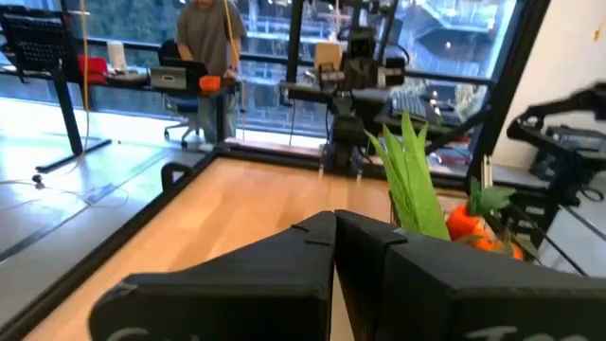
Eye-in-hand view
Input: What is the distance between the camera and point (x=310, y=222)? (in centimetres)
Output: 9.2 cm.
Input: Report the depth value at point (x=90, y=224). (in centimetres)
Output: 194.0 cm.
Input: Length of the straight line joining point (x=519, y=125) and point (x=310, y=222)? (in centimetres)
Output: 117.6 cm.
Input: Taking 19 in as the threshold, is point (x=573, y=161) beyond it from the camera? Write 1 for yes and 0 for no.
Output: 1
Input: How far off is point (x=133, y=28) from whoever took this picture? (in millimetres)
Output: 3205 mm.
